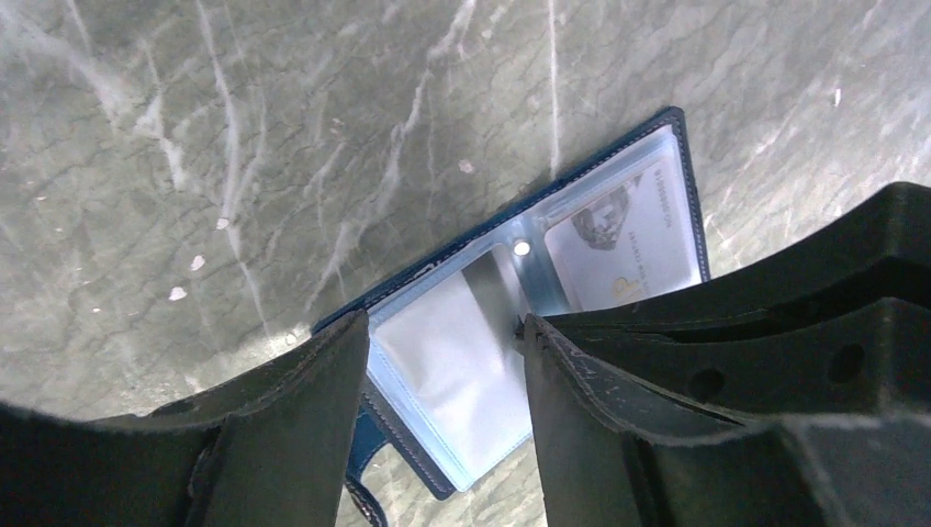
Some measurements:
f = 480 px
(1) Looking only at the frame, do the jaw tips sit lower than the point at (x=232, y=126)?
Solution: Yes.
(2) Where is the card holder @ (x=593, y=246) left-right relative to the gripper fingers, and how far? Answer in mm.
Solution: Approximately 52 millimetres to the right.
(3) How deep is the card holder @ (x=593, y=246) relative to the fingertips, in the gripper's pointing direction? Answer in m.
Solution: 0.033 metres more.
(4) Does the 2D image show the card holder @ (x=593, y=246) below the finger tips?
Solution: No.
